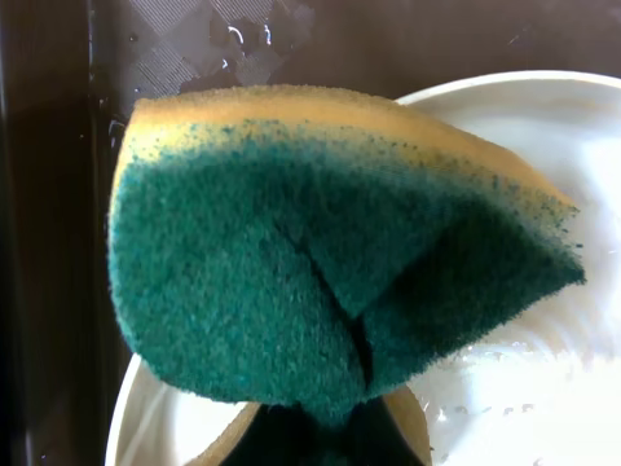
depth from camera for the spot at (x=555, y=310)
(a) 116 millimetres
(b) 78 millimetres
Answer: a
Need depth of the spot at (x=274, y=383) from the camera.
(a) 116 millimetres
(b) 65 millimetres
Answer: b
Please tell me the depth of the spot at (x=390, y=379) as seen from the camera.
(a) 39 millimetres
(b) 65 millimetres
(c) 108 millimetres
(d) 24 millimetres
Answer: b
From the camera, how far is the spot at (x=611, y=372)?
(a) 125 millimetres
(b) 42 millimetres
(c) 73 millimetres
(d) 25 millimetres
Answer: a
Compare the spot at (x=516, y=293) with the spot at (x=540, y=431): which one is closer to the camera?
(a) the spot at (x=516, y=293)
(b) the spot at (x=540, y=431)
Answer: a
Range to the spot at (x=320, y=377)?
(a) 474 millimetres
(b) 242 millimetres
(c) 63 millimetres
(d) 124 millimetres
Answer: c
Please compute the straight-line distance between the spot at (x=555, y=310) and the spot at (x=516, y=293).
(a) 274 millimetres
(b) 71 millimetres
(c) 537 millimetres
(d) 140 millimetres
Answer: b
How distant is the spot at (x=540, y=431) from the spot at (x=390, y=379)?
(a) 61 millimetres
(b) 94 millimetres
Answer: b
